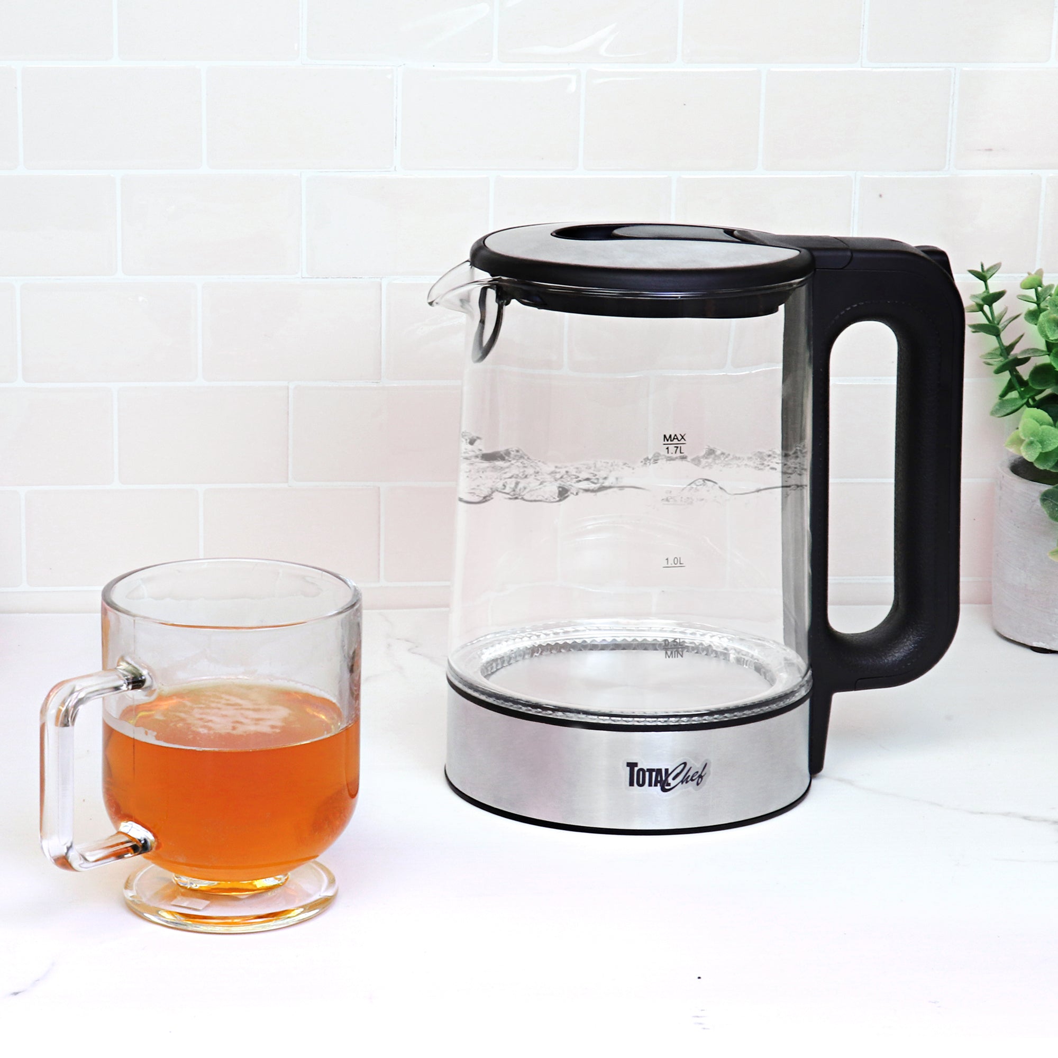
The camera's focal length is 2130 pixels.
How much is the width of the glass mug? approx. 115 mm
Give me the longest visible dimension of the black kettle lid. approx. 133 mm
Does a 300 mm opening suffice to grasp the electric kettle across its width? yep
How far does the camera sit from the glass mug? approx. 755 mm
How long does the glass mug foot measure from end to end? approx. 77 mm
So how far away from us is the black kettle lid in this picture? approx. 812 mm
